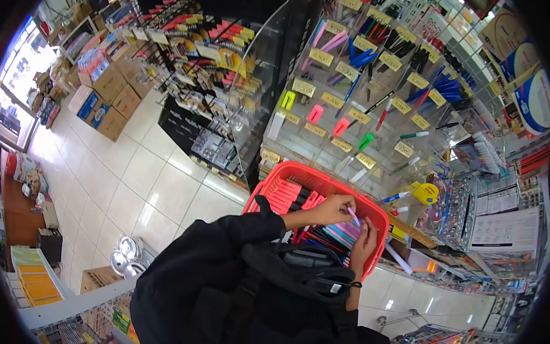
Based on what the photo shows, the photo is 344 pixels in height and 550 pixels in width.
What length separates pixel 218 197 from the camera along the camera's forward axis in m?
1.384

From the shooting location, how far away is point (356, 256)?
43.9 cm

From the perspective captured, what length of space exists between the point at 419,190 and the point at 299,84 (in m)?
0.460

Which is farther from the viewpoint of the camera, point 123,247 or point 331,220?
point 123,247

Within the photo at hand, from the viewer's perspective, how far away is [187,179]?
1377mm

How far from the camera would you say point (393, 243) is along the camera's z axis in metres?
1.073

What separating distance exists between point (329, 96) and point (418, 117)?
0.227 meters

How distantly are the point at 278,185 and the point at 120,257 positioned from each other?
4.439 ft

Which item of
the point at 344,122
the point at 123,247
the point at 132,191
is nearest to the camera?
the point at 344,122

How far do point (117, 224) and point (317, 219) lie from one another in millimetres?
1723

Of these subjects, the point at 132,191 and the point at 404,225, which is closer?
the point at 404,225

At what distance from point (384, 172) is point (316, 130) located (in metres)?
0.264

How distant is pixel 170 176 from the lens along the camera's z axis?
136.0 cm

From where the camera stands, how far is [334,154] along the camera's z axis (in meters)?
0.513

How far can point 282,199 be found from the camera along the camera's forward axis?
1.930 ft

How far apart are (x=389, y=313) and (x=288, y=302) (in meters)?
1.818

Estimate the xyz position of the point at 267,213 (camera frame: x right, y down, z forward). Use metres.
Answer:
(-0.018, 0.094, 0.425)

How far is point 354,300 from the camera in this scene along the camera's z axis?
382 millimetres

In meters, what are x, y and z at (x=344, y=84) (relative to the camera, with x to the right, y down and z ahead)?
(0.176, -0.222, 0.417)

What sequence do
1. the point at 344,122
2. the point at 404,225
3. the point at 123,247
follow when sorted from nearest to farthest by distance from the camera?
1. the point at 344,122
2. the point at 404,225
3. the point at 123,247

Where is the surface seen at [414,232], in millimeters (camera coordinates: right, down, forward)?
(495, 210, 507)

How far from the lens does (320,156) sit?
1.765ft

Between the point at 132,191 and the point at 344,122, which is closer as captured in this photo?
the point at 344,122
